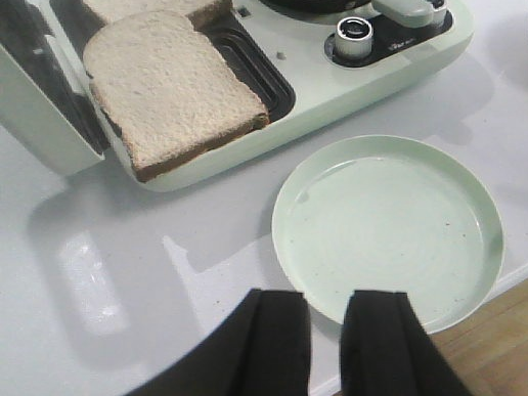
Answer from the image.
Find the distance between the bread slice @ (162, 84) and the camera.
0.392 metres.
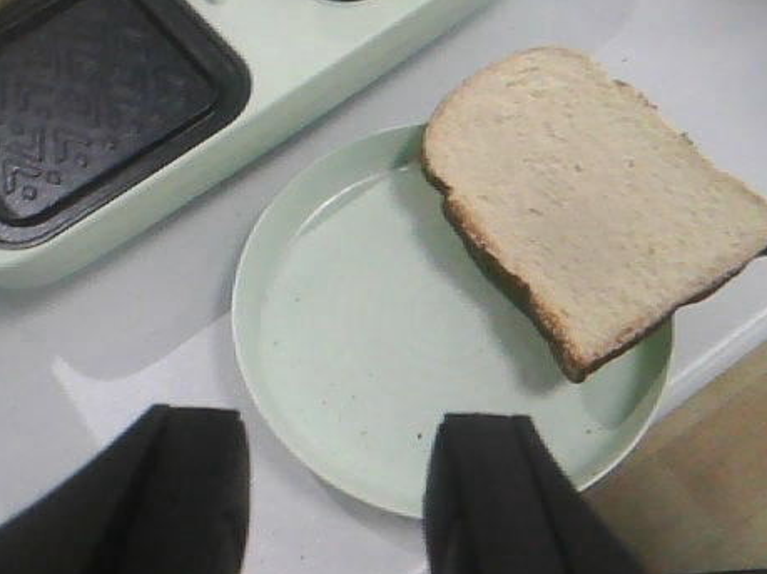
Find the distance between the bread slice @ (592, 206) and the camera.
0.343 metres.
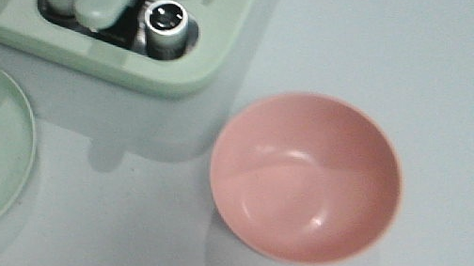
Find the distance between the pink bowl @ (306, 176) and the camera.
0.375 metres.
